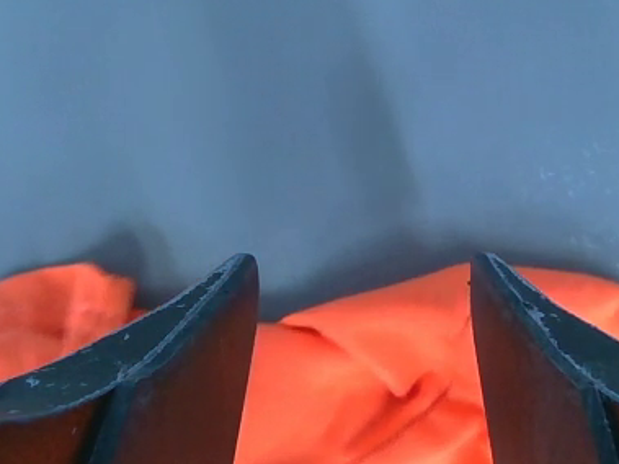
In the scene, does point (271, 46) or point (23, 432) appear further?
point (271, 46)

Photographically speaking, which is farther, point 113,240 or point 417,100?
point 113,240

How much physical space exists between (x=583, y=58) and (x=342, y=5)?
0.07m

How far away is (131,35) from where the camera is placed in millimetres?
180

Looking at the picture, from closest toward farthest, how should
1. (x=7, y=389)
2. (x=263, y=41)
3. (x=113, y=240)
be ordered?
(x=7, y=389) < (x=263, y=41) < (x=113, y=240)

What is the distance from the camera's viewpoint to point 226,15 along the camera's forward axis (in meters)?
0.17

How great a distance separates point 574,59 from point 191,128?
0.11m

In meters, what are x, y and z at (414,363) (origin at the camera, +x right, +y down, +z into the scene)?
(0.031, 0.039, 0.190)

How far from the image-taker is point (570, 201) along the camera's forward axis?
0.18 meters

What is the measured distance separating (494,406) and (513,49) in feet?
0.33

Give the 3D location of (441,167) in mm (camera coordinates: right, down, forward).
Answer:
(38, -19, 181)

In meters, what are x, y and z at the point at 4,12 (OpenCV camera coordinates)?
(-0.084, -0.061, 0.181)

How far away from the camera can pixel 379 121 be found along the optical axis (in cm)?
17.9

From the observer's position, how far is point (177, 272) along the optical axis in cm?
19.9

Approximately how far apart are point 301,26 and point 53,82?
7.2 cm

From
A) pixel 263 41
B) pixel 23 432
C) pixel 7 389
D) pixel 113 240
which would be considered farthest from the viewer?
pixel 113 240

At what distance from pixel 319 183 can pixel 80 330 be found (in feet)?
0.25

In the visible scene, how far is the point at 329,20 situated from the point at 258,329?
0.300ft

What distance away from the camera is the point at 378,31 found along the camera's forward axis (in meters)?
0.17

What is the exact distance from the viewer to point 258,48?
0.18 meters

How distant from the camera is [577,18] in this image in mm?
165

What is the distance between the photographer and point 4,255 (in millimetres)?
203

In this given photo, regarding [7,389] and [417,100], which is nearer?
[7,389]
